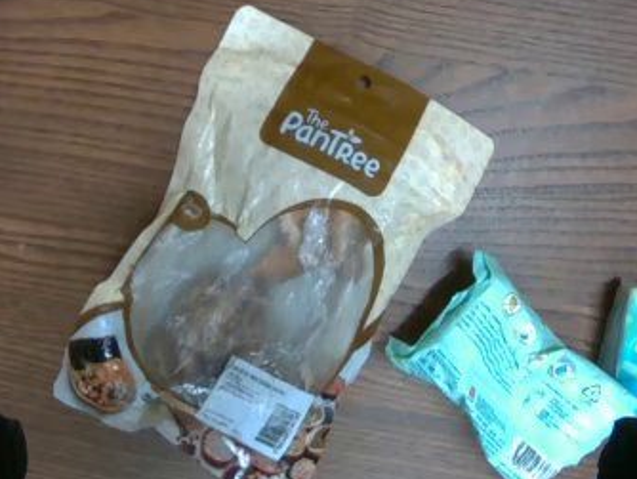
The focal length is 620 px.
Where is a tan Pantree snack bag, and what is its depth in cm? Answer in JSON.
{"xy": [330, 165], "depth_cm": 30.5}
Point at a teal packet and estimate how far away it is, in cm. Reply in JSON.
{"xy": [542, 403], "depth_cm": 31.0}
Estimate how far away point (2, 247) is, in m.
0.346
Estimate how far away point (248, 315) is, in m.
0.311
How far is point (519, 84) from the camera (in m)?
0.334
